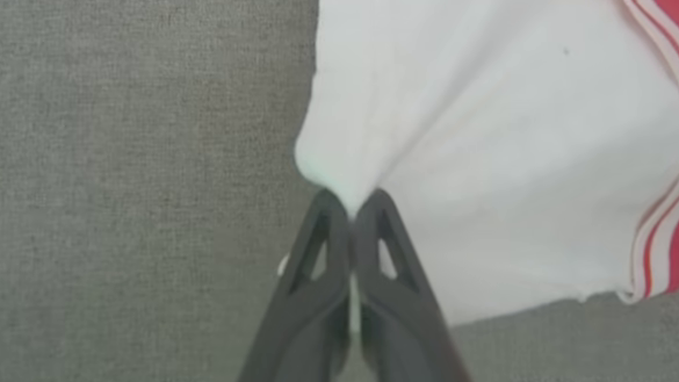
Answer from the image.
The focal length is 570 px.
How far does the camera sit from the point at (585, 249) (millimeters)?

153 millimeters

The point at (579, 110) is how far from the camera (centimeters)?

13.8 centimeters

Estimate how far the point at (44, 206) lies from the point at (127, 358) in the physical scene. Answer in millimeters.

57 millimeters

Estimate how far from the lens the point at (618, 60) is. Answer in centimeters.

14.2 centimeters

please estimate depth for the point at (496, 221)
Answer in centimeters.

13.8 centimeters

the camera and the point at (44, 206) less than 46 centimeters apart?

yes

